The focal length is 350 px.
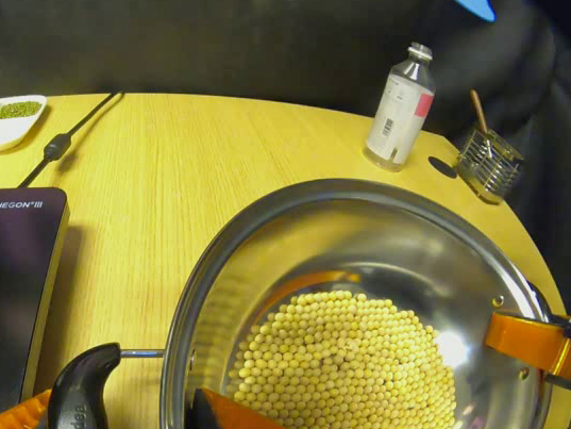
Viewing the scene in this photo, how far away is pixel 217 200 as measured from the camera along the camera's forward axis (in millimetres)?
282

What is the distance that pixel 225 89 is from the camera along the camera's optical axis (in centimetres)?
48.2

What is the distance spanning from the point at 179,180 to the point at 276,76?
293 millimetres

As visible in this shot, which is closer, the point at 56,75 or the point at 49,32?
the point at 49,32

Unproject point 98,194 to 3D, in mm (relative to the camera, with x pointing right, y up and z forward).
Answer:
(-151, 22, 248)

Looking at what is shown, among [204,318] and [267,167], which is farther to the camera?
[267,167]

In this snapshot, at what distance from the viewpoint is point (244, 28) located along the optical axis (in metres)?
0.412

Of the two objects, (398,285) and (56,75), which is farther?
(56,75)

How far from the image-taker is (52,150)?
238 mm

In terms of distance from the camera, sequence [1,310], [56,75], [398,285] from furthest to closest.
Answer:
[56,75]
[398,285]
[1,310]

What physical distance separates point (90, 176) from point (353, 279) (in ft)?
0.783

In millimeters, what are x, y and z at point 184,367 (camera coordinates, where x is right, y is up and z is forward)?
(-34, -65, 111)

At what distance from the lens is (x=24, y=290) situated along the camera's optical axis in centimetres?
12.1

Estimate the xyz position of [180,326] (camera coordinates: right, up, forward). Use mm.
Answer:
(-39, -49, 121)

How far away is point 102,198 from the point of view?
0.805ft

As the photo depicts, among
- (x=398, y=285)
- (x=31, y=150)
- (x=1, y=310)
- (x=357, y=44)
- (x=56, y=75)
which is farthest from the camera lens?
(x=357, y=44)

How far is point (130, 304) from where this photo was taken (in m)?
0.182

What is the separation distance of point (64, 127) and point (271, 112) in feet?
0.905

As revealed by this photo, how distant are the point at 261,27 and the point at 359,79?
0.175m

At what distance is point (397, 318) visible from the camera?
23.4 cm

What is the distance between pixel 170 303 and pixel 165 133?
0.774 feet

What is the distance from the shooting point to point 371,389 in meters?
0.187

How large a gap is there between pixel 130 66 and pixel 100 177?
0.843ft
